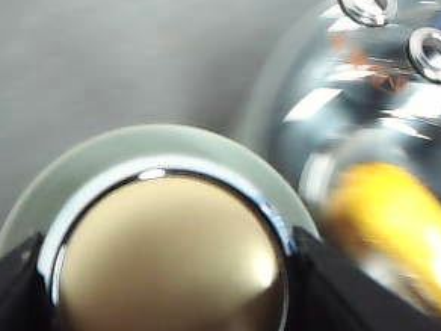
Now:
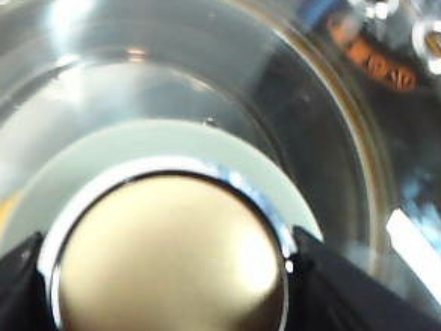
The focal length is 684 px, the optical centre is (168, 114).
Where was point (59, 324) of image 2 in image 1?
moved
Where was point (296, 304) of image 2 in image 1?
on the gripper
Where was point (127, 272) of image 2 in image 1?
moved
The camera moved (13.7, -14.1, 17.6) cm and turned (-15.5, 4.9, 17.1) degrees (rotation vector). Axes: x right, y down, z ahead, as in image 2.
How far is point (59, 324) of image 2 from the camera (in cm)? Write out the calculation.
In image 1: it moved, so can't triangulate
Depth by eye ≈ 10.5 cm
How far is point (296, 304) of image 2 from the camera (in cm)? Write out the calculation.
In image 1: it moves with the camera, so can't triangulate
Depth by eye ≈ 11.6 cm
